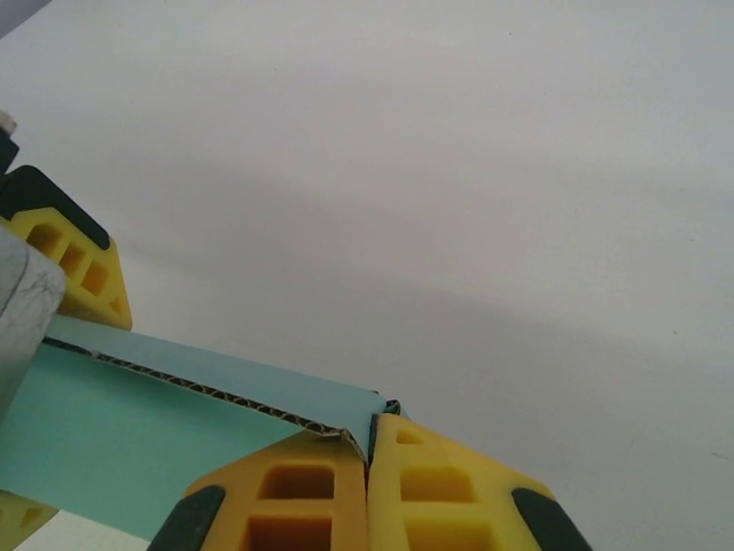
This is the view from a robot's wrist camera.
[request] With pixel [697, 474] as zero, what's the depth of pixel [313, 214]?
[reply] My estimate is 11.4 centimetres.
[request] What's the distance from my viewpoint to pixel [335, 416]?
[reply] That's 8.5 centimetres.
[request] If I'm looking through this camera, how far away is pixel [439, 154]?
[reply] 29.6 centimetres.
